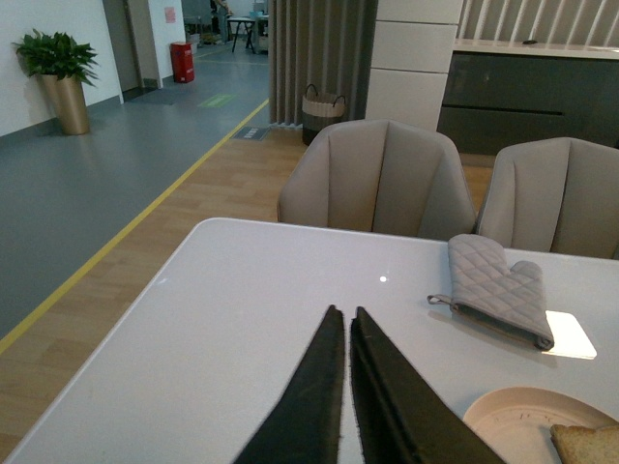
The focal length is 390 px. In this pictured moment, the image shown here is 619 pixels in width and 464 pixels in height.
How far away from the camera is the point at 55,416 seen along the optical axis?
0.444 meters

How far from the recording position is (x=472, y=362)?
0.521 m

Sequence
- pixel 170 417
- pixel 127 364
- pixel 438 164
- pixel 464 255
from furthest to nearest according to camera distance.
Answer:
pixel 438 164, pixel 464 255, pixel 127 364, pixel 170 417

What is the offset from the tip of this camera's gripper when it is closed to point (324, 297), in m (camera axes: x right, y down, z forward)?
(0.018, 0.078, 0.540)

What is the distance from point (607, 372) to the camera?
1.671 feet

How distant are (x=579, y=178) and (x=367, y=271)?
1.773ft

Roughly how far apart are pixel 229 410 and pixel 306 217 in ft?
1.651

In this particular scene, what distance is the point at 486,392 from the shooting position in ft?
1.569

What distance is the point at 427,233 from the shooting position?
0.892 metres

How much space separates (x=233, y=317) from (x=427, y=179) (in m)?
0.536

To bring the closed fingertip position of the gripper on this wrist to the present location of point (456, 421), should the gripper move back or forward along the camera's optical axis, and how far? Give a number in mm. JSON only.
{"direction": "back", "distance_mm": 38}

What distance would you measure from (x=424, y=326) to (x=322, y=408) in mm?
557

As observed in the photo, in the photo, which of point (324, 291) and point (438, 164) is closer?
point (324, 291)

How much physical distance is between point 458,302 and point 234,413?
35.9 centimetres

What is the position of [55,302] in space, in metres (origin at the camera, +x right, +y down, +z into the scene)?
(-1.062, 0.273, 1.607)

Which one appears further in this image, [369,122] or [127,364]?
[369,122]

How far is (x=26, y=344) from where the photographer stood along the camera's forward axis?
1410 mm

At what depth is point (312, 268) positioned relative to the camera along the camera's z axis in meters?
0.717

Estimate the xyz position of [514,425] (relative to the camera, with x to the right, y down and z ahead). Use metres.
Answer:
(0.235, 0.215, 0.436)

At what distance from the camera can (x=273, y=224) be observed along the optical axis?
0.866m

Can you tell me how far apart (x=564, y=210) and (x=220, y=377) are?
0.813 meters

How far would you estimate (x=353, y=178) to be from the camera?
0.885 metres

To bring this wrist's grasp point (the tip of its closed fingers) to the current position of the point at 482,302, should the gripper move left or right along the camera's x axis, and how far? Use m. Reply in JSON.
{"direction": "right", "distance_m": 0.253}

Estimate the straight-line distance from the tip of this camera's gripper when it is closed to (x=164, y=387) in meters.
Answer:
0.456

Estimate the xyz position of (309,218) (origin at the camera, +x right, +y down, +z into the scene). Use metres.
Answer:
(0.003, -0.042, 0.890)

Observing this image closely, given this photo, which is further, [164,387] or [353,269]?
[353,269]

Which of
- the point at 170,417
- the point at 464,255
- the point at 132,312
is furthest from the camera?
the point at 464,255
